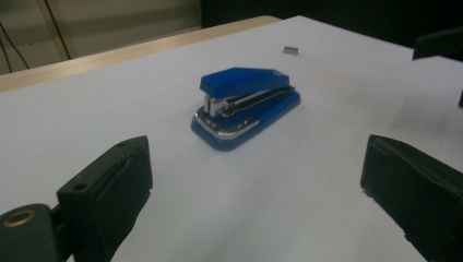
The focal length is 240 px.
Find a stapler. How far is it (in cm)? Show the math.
Position in the image: (251, 95)
Edge pixels: (193, 129), (279, 72)
Size in pixels = √((279 − 193)² + (129 − 72)²) = 103 px
True size ≈ 11.2 cm
Depth = focal length × true size / size in pixels = 240 × 11.2 / 103 = 26.1 cm
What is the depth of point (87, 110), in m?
0.25
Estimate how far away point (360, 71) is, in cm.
37.0
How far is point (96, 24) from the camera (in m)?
1.27
